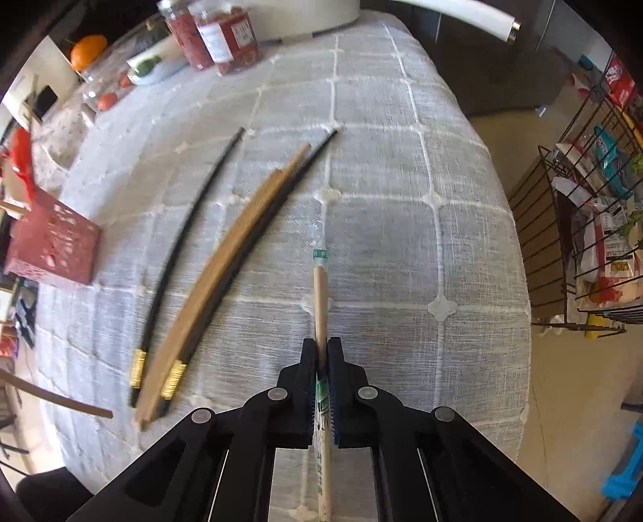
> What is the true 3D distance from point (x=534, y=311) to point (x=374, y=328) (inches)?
13.6
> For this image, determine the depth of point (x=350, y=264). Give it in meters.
0.141
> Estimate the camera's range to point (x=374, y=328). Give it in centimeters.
13.2
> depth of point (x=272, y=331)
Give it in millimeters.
138
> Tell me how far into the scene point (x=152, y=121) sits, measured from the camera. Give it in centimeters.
20.4
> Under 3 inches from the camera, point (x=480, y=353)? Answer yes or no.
No.
